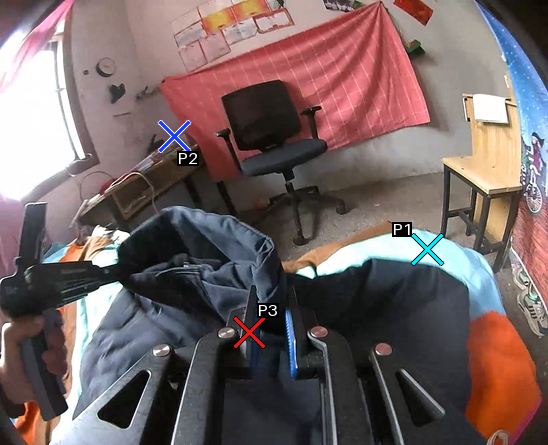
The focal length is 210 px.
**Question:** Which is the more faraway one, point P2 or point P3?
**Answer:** point P2

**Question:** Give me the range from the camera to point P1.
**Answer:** about 0.24 m

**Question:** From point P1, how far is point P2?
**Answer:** about 1.78 m

